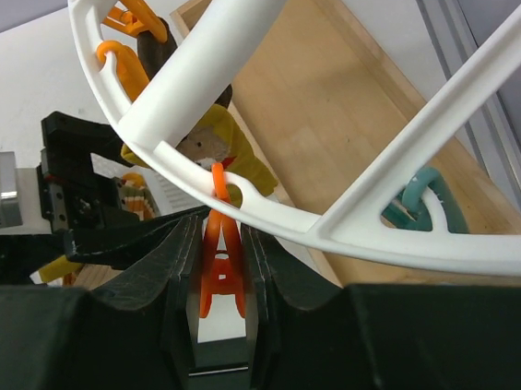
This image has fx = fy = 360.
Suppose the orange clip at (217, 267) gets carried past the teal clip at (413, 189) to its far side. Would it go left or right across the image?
right
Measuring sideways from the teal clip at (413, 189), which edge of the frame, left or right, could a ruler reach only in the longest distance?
left
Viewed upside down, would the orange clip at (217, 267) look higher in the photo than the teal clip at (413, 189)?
yes
